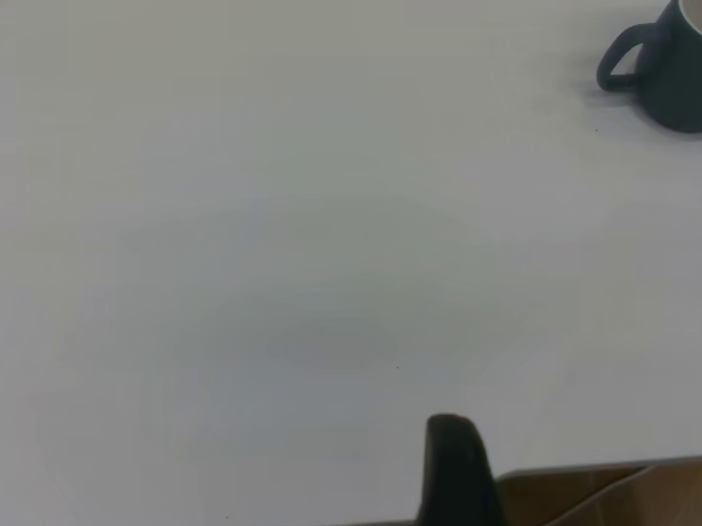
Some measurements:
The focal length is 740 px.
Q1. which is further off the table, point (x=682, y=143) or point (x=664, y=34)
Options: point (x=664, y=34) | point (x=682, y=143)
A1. point (x=664, y=34)

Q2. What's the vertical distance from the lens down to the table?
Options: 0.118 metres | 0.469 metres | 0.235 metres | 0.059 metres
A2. 0.469 metres

